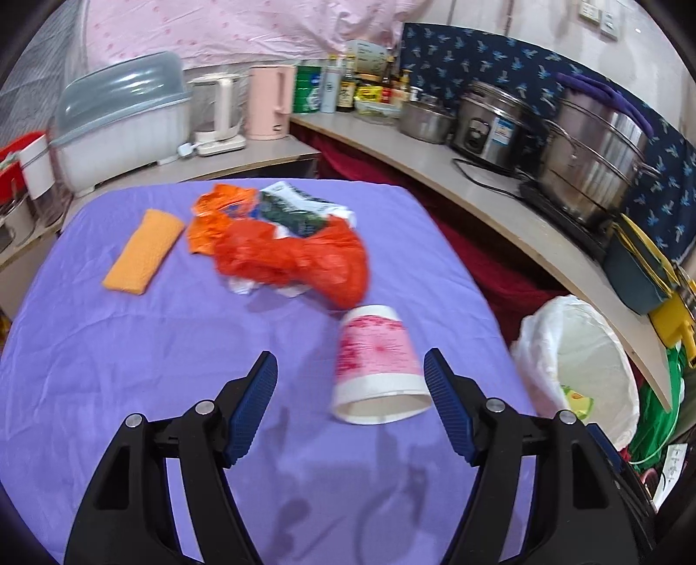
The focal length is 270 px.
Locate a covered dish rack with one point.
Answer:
(122, 122)

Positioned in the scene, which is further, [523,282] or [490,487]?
[523,282]

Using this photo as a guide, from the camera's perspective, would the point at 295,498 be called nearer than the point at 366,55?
Yes

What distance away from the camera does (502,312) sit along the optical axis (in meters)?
0.503

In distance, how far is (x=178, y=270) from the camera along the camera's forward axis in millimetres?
264

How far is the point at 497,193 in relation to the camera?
0.540 m

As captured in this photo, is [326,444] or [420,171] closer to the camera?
[326,444]

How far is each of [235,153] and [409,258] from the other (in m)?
0.550

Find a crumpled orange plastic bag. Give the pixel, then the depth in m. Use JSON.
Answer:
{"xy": [296, 257], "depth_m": 0.230}

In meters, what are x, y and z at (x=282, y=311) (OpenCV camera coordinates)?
(-0.065, 0.029, 0.257)

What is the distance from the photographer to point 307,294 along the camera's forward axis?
278 mm

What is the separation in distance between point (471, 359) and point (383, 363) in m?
0.135

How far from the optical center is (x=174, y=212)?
1.098ft

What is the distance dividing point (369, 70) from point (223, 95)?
757 millimetres

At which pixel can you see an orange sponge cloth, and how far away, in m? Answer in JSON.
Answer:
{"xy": [144, 250], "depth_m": 0.251}

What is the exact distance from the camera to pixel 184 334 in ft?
0.702

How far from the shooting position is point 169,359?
19.2 centimetres

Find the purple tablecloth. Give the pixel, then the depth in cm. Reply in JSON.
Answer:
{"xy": [131, 348], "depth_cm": 18.6}

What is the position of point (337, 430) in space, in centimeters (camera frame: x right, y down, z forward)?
(-0.9, 11.6, 18.6)

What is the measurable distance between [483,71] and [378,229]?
3.039 feet

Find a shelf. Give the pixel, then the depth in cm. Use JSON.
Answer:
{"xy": [479, 191], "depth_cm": 51.6}

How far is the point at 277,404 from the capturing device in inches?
7.56
